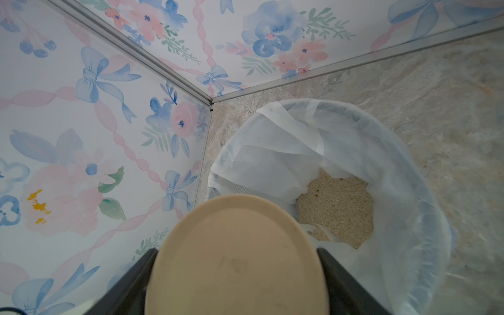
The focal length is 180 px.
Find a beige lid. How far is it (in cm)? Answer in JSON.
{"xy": [237, 263], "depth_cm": 7.6}
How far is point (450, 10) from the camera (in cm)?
33.2
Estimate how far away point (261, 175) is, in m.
0.281
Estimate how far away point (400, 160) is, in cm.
14.2
